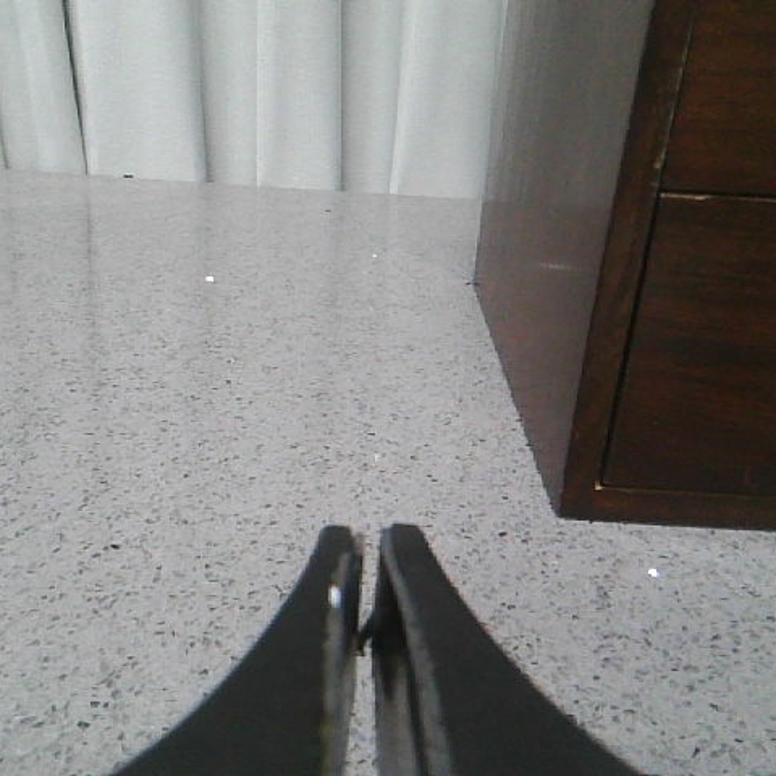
Question: How far away along the pointing direction is the drawer @ 754,395 from the gripper fingertips? Tell me briefly.
Answer: Close to 5.4 in.

Question: In order to align with the drawer @ 754,395, should the arm translate left or right? Tell me briefly.
Answer: My answer: right.

